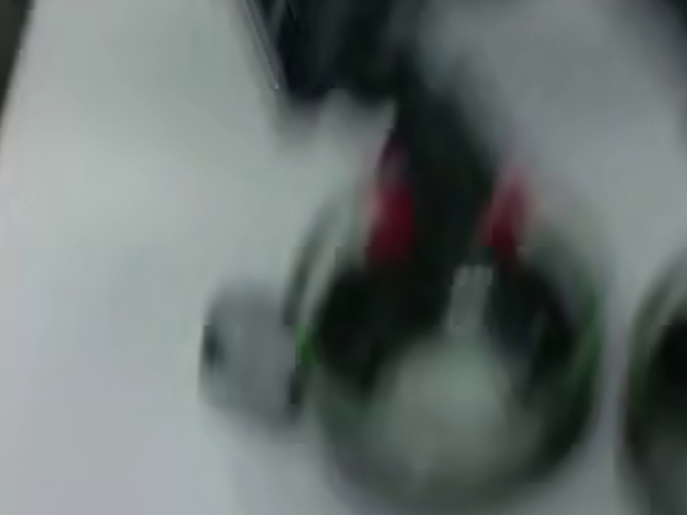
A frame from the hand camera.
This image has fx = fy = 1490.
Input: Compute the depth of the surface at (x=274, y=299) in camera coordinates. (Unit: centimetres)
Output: around 43.7 centimetres
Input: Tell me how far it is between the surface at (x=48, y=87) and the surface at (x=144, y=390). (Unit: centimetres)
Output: around 13.2 centimetres
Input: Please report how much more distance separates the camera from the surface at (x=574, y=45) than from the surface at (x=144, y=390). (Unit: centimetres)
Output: around 6.8 centimetres
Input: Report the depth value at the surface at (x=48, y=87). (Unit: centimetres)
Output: around 50.5 centimetres
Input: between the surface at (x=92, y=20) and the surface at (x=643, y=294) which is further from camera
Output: the surface at (x=92, y=20)
